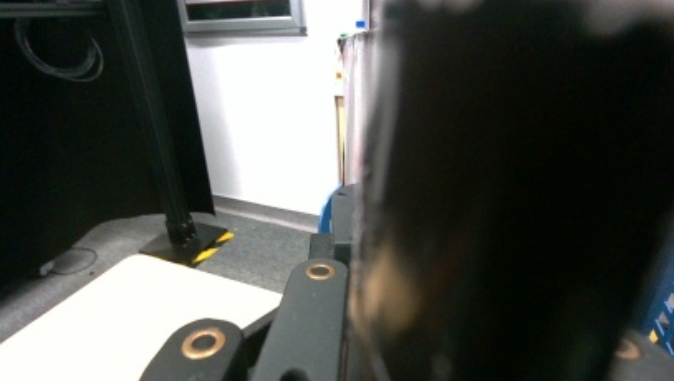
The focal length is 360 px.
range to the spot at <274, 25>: 4.7ft
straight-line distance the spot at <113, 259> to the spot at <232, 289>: 4.6ft
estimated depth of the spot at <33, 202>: 4.4ft
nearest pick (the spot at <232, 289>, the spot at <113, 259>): the spot at <232, 289>
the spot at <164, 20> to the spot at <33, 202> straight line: 2.8ft
